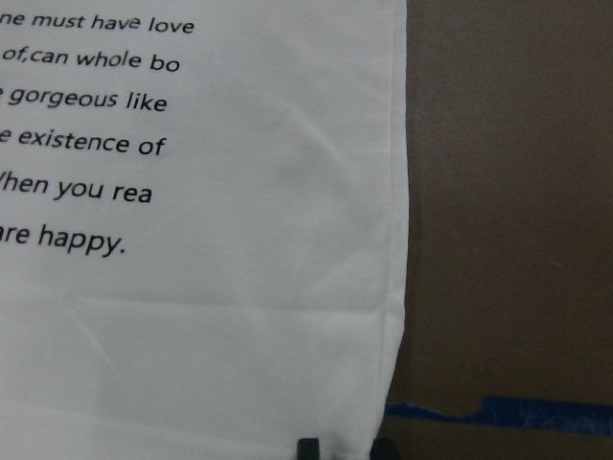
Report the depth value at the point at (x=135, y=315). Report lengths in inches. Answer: 6.7 in
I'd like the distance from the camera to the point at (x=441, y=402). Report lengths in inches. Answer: 6.2 in
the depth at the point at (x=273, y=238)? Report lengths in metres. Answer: 0.178 m
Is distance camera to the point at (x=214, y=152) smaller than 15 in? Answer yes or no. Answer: Yes
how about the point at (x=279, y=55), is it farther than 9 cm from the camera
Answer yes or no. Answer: Yes
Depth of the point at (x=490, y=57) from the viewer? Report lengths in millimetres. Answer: 208 mm
